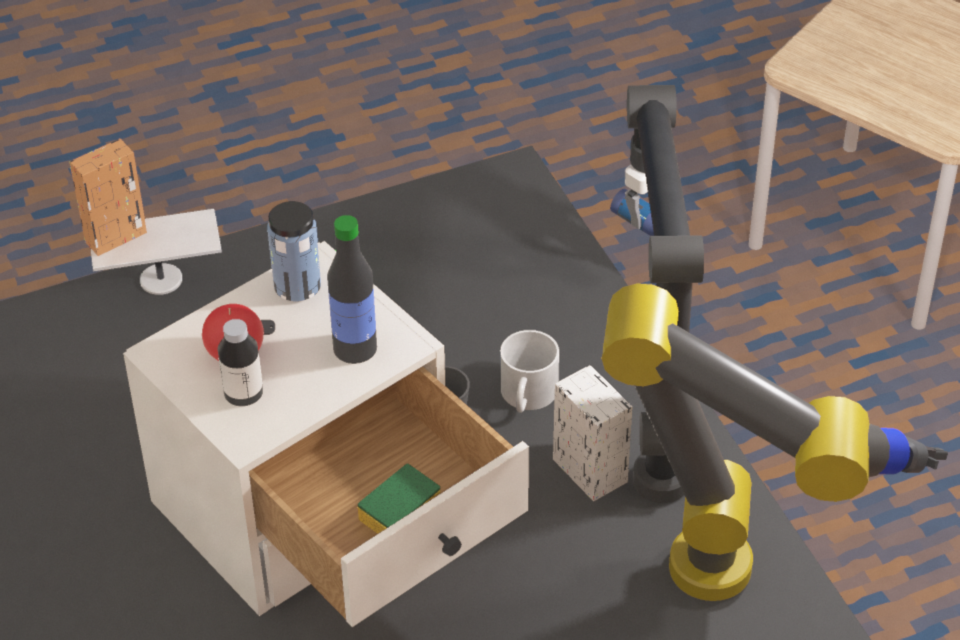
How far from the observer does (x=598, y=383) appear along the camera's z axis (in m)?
3.02

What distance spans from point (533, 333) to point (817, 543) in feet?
2.89

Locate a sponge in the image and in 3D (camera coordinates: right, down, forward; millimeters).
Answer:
(396, 498), at (-112, 239, 2828)

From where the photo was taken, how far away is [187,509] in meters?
2.97

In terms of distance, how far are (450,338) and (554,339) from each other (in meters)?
0.16

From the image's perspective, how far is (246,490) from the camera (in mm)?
2755

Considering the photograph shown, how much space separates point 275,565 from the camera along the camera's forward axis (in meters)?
2.88

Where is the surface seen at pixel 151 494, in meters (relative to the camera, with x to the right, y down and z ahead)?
(-0.478, 0.254, 3.072)

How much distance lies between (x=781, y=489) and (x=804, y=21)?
1411 mm

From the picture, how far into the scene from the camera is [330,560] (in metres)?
2.68

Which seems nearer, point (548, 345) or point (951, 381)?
point (548, 345)

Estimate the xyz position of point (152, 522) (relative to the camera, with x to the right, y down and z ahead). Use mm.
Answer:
(-475, 293, 3061)

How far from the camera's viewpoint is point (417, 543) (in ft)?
8.91

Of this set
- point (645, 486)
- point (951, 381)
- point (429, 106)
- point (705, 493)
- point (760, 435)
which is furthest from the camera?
point (429, 106)

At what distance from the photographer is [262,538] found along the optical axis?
284.2cm

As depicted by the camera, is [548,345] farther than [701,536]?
Yes

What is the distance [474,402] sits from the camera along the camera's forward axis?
3.22m

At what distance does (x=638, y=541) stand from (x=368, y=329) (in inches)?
20.86
